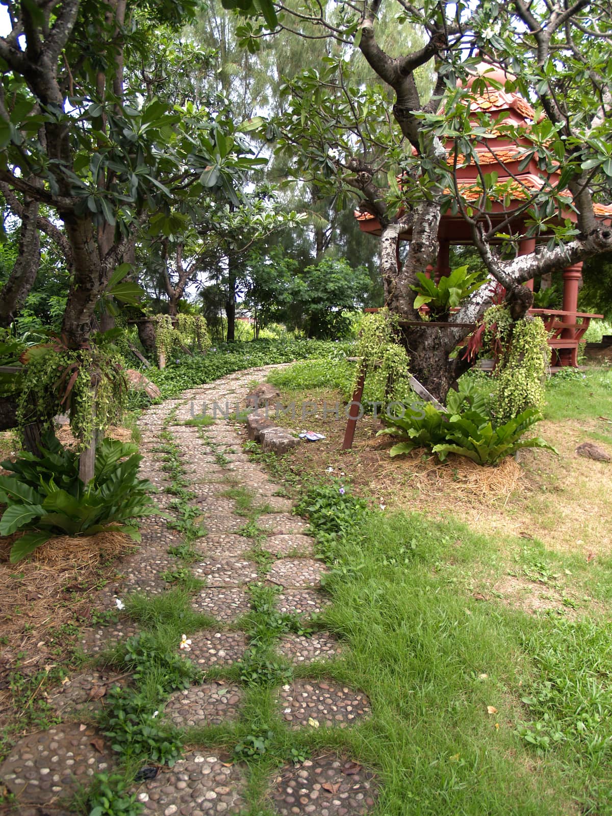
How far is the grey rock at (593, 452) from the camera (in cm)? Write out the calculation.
Opposite edges: (576, 446), (611, 457)
Actual size: about 34.1 cm
Size in the image = sqrt((611 - 576)^2 + (457 - 446)^2) = 37 px
Focal length: about 530 px
Distance from the camera = focal length * actual size / size in the image = 530 * 34.1 / 37 = 488.5 cm
